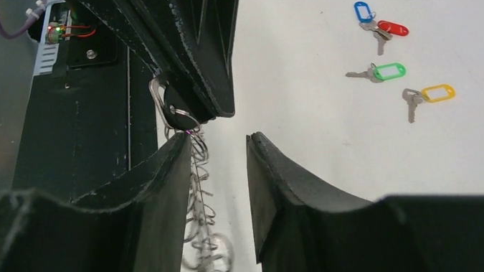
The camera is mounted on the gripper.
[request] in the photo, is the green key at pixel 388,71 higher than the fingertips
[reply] Yes.
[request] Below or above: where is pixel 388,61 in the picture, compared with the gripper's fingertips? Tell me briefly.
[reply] Pixel 388,61 appears above the gripper's fingertips in the picture.
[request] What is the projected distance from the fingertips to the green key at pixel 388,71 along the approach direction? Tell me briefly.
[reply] Approx. 233 mm.
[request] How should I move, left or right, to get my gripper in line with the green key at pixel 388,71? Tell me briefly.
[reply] Right, judging by the image.
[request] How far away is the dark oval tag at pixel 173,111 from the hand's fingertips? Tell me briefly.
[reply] roughly 27 mm
